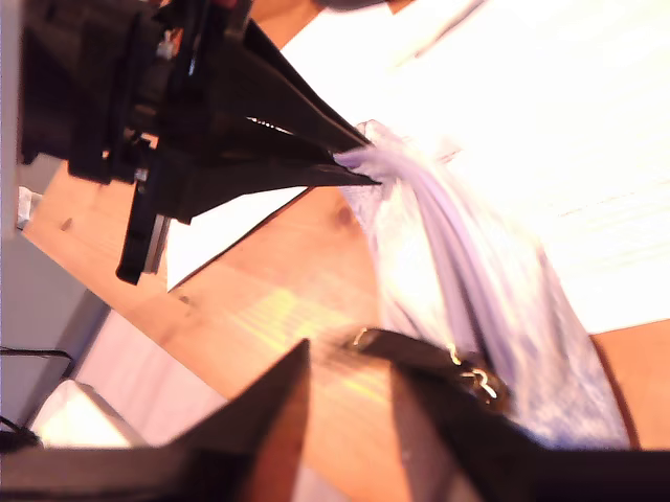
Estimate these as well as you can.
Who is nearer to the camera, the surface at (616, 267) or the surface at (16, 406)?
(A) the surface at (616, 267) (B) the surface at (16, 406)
(A) the surface at (616, 267)
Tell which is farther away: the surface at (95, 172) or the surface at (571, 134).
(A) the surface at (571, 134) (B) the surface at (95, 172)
(A) the surface at (571, 134)
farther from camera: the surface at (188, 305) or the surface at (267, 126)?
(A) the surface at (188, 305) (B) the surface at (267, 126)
(A) the surface at (188, 305)
